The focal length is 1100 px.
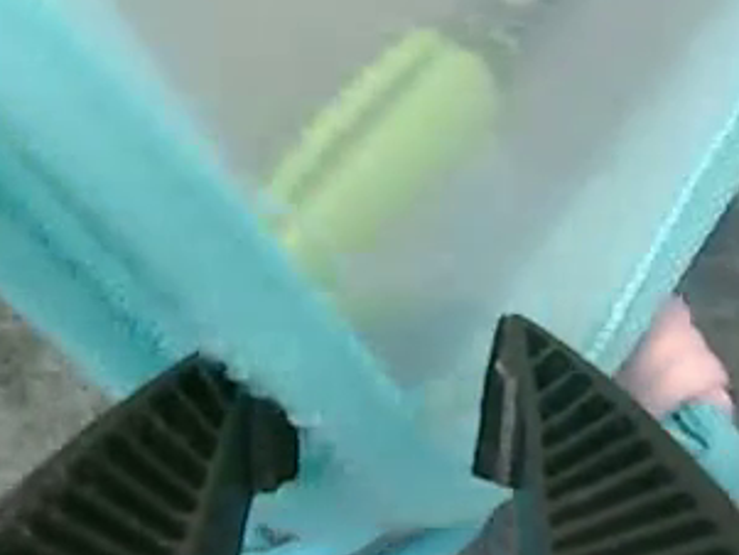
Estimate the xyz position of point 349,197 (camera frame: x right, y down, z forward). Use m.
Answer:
(-0.003, -0.012, 0.166)

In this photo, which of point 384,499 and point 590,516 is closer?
point 590,516

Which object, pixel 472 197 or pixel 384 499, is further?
pixel 472 197

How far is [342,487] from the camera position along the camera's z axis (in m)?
0.132

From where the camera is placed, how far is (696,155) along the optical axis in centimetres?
17.6

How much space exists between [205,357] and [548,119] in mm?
81

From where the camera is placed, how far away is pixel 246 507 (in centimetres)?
11.4

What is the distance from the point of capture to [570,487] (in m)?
0.102

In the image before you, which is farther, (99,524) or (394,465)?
(394,465)

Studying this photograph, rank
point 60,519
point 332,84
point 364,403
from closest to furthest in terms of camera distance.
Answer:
1. point 60,519
2. point 364,403
3. point 332,84

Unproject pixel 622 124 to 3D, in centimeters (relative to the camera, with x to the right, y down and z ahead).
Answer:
(4.1, -2.5, 17.7)

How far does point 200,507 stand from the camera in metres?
0.101

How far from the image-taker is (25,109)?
8.9cm

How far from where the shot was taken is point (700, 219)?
0.176m

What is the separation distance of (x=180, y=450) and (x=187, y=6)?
0.083 metres

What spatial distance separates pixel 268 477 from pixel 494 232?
67 mm

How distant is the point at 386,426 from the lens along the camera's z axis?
0.127m

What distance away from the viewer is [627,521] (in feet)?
0.322

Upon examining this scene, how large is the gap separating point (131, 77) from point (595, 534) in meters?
0.055

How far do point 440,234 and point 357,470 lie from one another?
0.052 m

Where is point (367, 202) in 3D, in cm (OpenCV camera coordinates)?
(0.0, -1.1, 16.7)

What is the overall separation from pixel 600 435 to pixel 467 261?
0.213 ft

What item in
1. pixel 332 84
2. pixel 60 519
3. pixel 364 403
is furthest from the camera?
pixel 332 84
